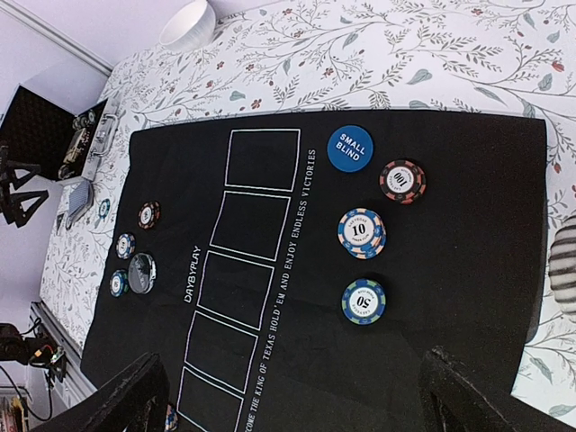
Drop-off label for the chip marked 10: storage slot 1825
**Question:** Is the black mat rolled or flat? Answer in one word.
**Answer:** Flat

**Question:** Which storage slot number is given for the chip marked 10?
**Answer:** The chip marked 10 should go in storage slot 1825.

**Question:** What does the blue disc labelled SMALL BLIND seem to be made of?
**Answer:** Probably plastic

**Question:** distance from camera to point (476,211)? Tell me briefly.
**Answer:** Approximately 239 millimetres.

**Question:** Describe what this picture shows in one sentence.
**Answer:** A black poker mat with several round chips and a blue disc on it lies on a table covered in a white floral pattern, with some other items around the edges.

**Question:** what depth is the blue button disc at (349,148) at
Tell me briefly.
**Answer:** The blue button disc at (349,148) sits about 304 millimetres away.

